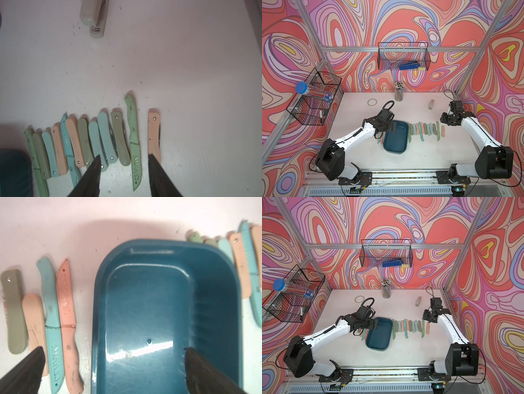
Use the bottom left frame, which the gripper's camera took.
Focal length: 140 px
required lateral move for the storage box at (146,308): right
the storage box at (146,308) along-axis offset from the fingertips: 4 inches
